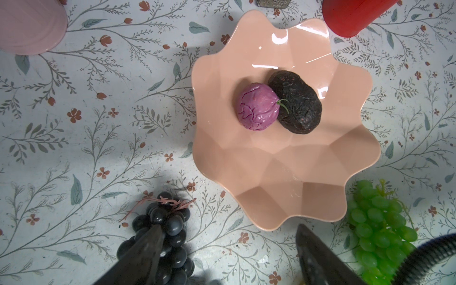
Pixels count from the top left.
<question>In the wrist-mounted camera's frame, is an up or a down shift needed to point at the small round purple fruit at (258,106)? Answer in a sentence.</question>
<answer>In the gripper's camera frame, the direction toward the small round purple fruit at (258,106) is up.</answer>
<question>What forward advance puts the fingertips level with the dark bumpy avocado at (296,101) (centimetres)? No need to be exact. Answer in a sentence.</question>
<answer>For the fingertips to be even with the dark bumpy avocado at (296,101), the arm must advance 14 cm.</answer>
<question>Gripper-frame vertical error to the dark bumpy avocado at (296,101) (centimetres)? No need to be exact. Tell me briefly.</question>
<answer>It's 4 cm up in the gripper's frame.</answer>
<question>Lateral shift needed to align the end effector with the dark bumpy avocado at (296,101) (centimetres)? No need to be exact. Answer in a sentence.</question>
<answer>Centering the tool tip on the dark bumpy avocado at (296,101) calls for a sideways translation of 9 cm right.</answer>
